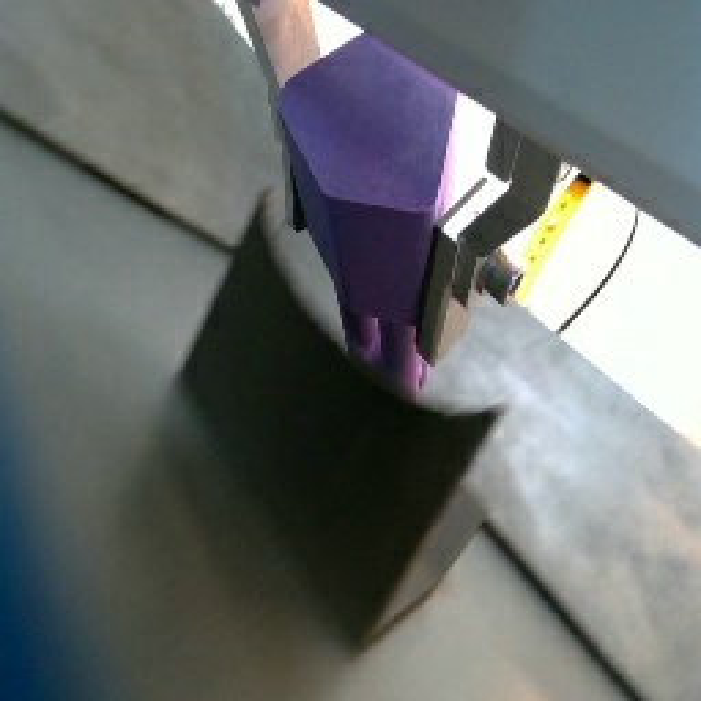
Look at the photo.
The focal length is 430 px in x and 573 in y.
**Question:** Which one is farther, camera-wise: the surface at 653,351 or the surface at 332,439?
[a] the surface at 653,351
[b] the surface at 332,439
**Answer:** a

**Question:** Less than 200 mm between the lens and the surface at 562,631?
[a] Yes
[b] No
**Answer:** b

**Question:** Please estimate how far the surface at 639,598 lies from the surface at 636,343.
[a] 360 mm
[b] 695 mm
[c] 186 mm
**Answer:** a

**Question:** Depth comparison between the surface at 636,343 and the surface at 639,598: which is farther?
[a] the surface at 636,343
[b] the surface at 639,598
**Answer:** a

